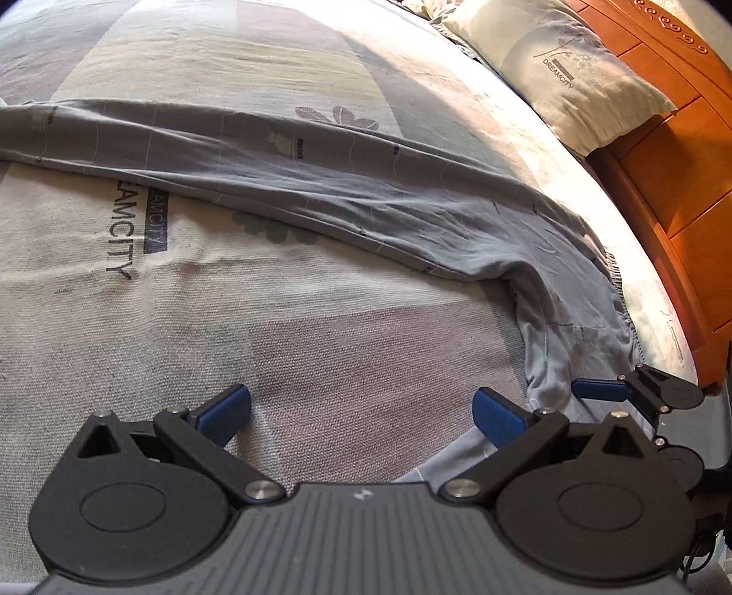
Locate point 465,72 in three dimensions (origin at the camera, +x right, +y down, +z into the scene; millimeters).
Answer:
(220, -509, 584)

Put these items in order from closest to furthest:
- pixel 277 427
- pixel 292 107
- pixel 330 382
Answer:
pixel 277 427
pixel 330 382
pixel 292 107

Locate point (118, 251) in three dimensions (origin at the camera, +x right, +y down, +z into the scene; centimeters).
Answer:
(-12.8, -3.0, 14.3)

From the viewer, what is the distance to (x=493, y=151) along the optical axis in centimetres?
39.7

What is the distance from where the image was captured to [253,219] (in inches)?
7.55

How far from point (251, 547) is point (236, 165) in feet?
0.718

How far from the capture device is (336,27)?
430 millimetres

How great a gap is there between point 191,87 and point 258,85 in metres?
0.067

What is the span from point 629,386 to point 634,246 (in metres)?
0.559

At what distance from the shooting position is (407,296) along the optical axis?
0.215 meters

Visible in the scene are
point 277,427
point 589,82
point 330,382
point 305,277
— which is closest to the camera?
point 277,427

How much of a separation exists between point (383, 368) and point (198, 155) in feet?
0.577

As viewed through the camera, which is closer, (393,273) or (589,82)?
(393,273)

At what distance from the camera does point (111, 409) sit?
0.113 meters

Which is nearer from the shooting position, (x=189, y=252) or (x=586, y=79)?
(x=189, y=252)

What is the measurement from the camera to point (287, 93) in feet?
0.894

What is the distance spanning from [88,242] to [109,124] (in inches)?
3.47

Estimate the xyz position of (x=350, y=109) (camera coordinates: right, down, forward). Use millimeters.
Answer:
(-12, -199, 299)

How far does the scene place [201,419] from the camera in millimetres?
97

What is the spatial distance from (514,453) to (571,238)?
1.303 ft

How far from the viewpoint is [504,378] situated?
0.219 m

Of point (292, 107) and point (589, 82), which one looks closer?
point (292, 107)

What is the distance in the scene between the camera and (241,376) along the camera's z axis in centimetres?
14.8
